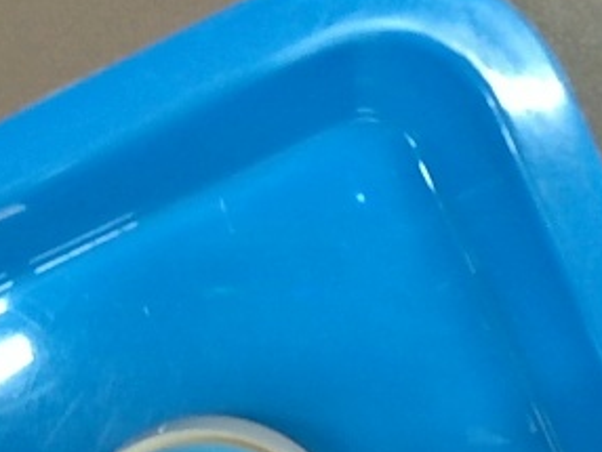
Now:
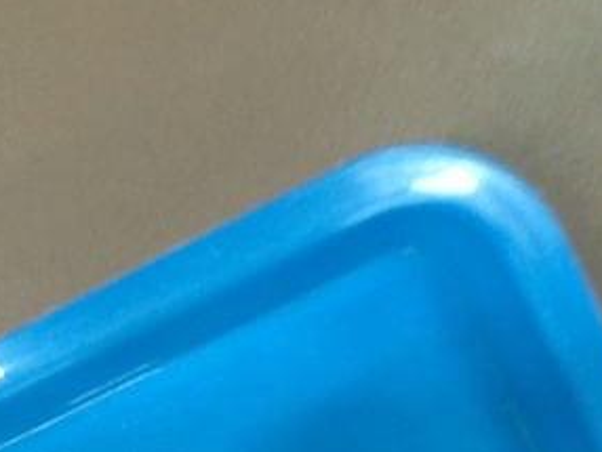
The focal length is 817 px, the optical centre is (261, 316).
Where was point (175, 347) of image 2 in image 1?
[73, 234]
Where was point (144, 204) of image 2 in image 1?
[44, 59]
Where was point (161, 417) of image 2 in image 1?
[58, 324]
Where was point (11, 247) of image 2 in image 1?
out of view
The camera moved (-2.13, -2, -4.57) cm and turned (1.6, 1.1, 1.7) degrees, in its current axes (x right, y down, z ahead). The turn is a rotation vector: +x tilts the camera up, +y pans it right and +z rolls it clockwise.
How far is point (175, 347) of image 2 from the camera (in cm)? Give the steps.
Match in image 1: (73, 234)
Lens distortion: small
Without the rotation = (73, 234) rotated by (-1.6, -1.1, -1.7) degrees = (55, 263)
Disparity in x = 55 - 175 = -120 px
Pixels from centre = 55 - 261 = -206 px
Depth = (focal length * move right - pixels from centre * move ahead) / disparity = (817 * (-2.13) - (-206) * (-4.57)) / (-120) = (-1740.21 - 941.42) / (-120) = -2681.63 / (-120) = 22.3 cm
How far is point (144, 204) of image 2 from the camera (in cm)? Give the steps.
Match in image 1: (44, 59)
Lens distortion: small
Without the rotation = (44, 59) rotated by (-1.6, -1.1, -1.7) degrees = (22, 89)
Disparity in x = 22 - 144 = -122 px
Pixels from centre = 22 - 261 = -239 px
Depth = (focal length * move right - pixels from centre * move ahead) / disparity = (817 * (-2.13) - (-239) * (-4.57)) / (-122) = (-1740.21 - 1092.23) / (-122) = -2832.44 / (-122) = 23.2 cm
